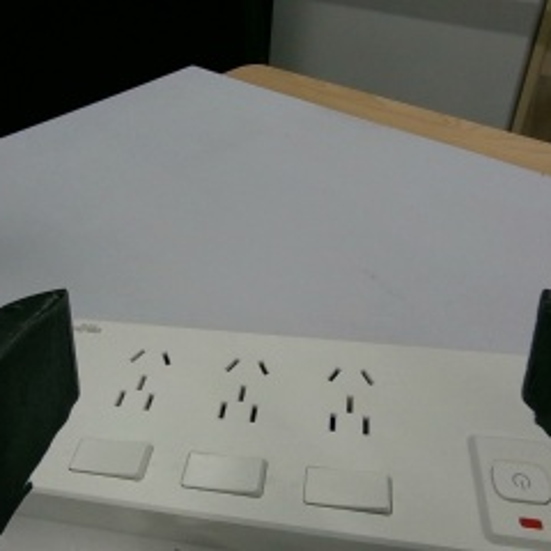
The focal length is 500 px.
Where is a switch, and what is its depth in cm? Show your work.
Location: (354, 490)
Edges: (307, 486), (391, 494)
Size in the image = √((391 - 307)² + (494 - 486)²) = 84 px
Physical size ≈ 2.9 cm
Distance = focal length · physical size / size in the image = 500 · 2.9 / 84 = 17.3 cm
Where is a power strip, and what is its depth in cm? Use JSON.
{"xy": [246, 441], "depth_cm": 18.9}
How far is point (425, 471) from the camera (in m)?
0.175
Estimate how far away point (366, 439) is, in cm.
18.6
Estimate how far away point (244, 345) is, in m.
0.225
